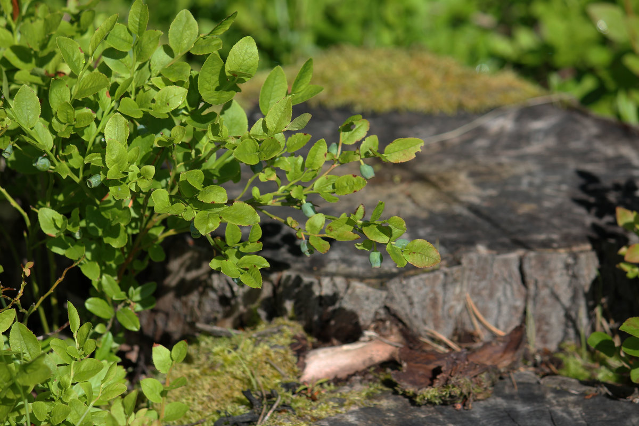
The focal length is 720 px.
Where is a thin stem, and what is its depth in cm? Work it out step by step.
Location: (57, 284)
Endpoints: (34, 308), (82, 256)
Apparent span = √((82 - 34)² + (308 - 256)²) = 71 px
Actual span ≈ 3.4 cm
Depth = focal length × actual span / apparent span = 720 × 3.4 / 71 = 34.5 cm
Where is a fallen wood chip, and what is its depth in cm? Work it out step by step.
Location: (345, 359)
Endpoints: (302, 371), (396, 347)
Apparent span = √((396 - 302)² + (371 - 347)²) = 97 px
Actual span ≈ 5.9 cm
Depth = focal length × actual span / apparent span = 720 × 5.9 / 97 = 43.8 cm
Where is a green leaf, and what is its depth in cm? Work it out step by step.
Location: (213, 82)
Endpoints: (209, 55), (218, 104)
Apparent span = √((218 - 209)² + (104 - 55)²) = 50 px
Actual span ≈ 2.3 cm
Depth = focal length × actual span / apparent span = 720 × 2.3 / 50 = 33.1 cm
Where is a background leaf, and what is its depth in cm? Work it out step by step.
Location: (182, 32)
Endpoints: (178, 55), (187, 10)
Apparent span = √((187 - 178)² + (55 - 10)²) = 46 px
Actual span ≈ 2.1 cm
Depth = focal length × actual span / apparent span = 720 × 2.1 / 46 = 32.9 cm
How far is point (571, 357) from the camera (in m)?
0.479
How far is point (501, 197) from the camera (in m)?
0.539
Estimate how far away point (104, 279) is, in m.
0.375
